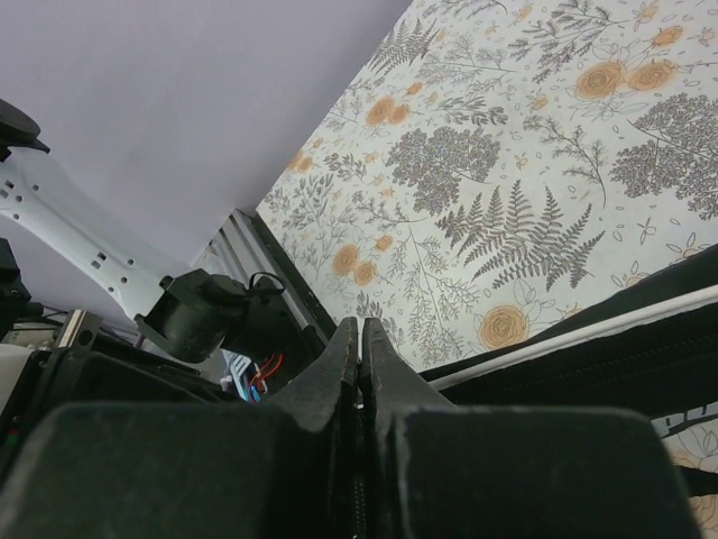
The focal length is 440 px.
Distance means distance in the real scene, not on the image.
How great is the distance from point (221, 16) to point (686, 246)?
611mm

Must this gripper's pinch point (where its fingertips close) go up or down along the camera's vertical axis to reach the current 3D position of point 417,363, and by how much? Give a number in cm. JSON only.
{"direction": "down", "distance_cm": 5.9}

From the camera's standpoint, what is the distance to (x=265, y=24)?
24.60 inches

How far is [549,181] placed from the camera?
1.231ft

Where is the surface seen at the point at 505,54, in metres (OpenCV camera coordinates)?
(0.154, -0.239, 0.473)

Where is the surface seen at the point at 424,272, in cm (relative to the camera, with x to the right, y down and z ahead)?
(5.9, -0.2, 42.4)

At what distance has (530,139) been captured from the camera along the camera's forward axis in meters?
0.406

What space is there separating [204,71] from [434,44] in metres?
0.324

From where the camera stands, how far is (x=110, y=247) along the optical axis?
416 mm

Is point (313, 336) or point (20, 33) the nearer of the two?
point (313, 336)

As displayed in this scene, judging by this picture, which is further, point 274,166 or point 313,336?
point 274,166

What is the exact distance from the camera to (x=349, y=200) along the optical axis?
0.550 meters

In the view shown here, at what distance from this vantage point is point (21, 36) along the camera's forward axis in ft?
1.699

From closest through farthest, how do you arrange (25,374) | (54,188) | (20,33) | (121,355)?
1. (25,374)
2. (121,355)
3. (54,188)
4. (20,33)

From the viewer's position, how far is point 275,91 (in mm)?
680

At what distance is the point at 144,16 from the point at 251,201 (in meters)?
0.301

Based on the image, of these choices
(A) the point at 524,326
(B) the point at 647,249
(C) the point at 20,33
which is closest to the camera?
(B) the point at 647,249

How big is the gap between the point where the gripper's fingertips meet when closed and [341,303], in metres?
0.334

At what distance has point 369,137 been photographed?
0.579 m

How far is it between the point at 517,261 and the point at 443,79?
0.278 m

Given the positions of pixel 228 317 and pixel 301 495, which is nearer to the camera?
pixel 301 495

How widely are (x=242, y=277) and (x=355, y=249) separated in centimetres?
21.7

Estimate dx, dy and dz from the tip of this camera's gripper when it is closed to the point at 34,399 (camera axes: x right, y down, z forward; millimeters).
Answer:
(-114, 24, 3)

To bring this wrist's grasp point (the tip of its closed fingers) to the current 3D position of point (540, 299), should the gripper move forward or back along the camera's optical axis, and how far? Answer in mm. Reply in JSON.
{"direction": "forward", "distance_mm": 189}

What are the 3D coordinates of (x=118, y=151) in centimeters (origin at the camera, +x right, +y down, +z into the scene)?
(-35.1, -17.7, 62.4)

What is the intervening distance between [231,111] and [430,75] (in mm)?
309

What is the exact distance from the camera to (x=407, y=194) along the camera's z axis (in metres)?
0.485
